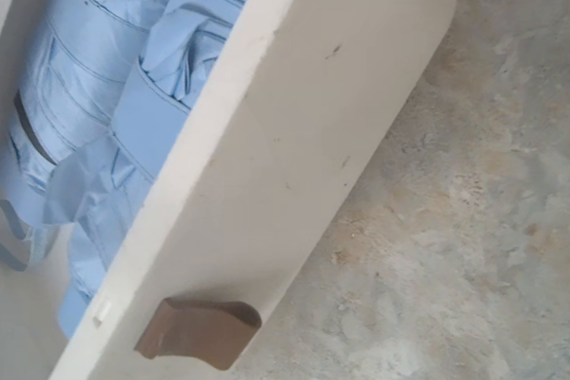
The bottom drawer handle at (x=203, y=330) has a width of 0.019 meters.
